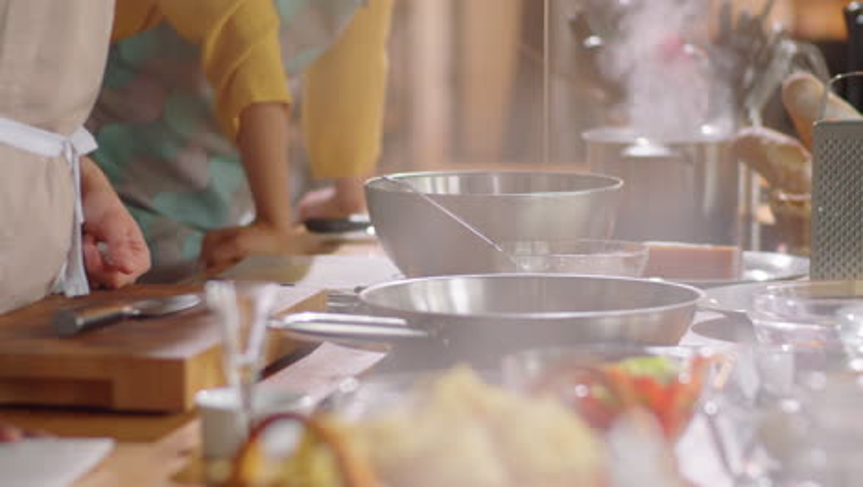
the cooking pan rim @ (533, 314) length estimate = 1 ft
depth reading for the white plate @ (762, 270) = 7 ft
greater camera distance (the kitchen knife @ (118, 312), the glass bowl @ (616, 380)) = The kitchen knife
